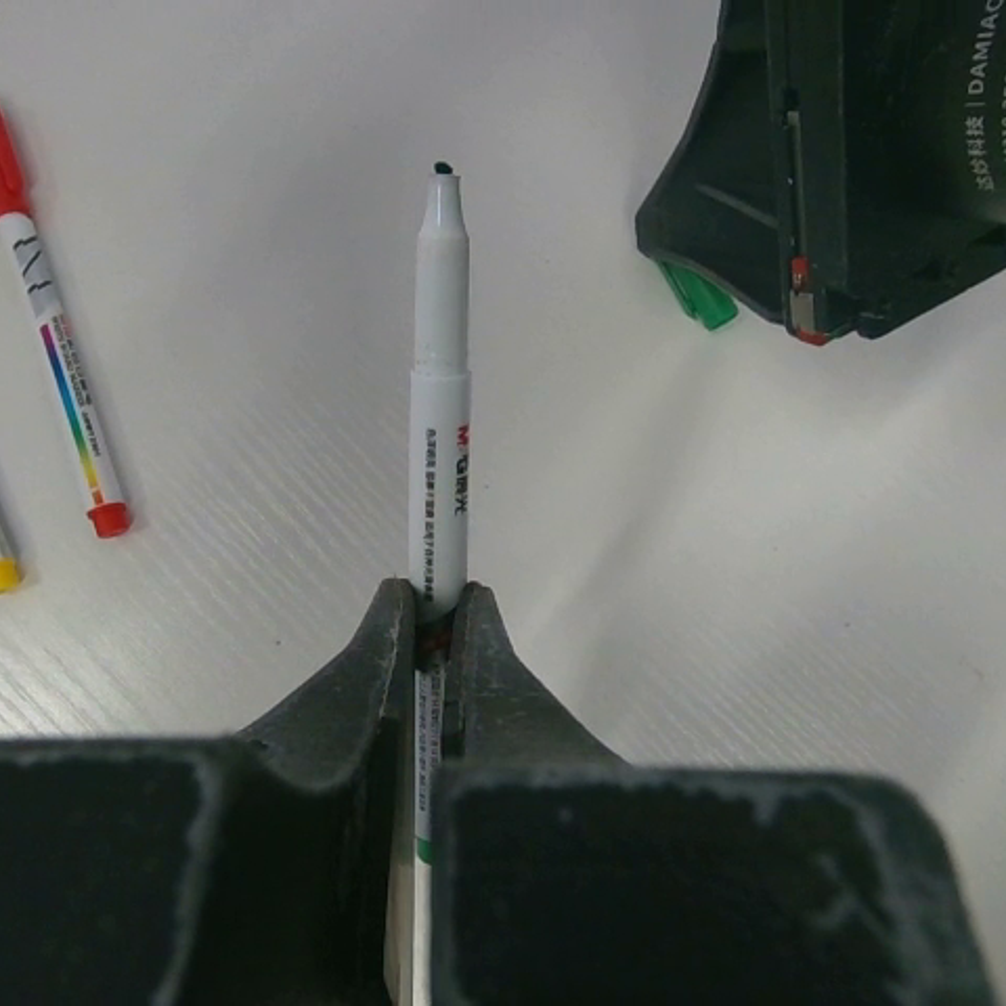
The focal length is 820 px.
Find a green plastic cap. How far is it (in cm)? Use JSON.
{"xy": [698, 294], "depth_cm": 25.0}
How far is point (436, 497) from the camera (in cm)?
12.7
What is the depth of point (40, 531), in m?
0.23
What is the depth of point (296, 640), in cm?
23.2
